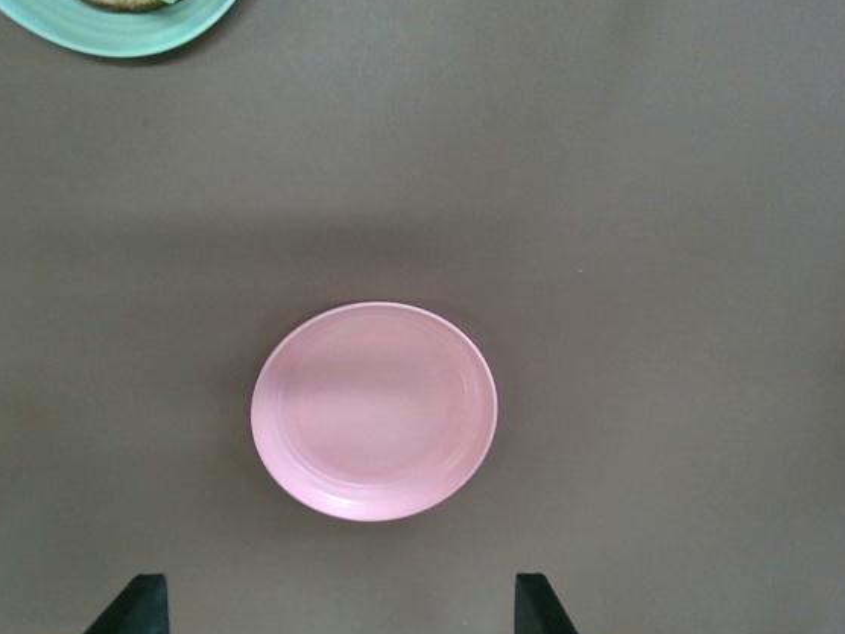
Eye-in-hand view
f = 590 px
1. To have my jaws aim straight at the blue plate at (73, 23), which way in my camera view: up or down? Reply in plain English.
Move the hand up.
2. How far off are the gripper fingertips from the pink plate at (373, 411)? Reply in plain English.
34 cm from the fingertips.
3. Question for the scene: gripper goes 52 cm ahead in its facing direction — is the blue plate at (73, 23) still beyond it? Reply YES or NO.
NO.
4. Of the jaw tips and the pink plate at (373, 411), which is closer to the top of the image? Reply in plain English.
The pink plate at (373, 411) is nearer the top of the image than the jaw tips.
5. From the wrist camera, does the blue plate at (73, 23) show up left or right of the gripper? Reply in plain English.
Left for the blue plate at (73, 23).
